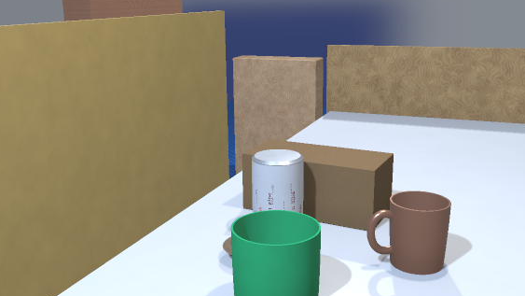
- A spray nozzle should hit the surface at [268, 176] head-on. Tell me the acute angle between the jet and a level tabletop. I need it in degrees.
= 0
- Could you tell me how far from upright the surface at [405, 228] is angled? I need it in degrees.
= 2
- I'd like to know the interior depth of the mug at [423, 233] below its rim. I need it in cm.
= 8
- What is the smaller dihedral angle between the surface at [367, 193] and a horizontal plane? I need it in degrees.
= 90
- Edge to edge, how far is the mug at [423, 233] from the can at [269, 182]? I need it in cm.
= 13
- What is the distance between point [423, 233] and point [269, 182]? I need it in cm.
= 22
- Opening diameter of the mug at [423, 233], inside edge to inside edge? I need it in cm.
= 7
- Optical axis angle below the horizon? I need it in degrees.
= 15
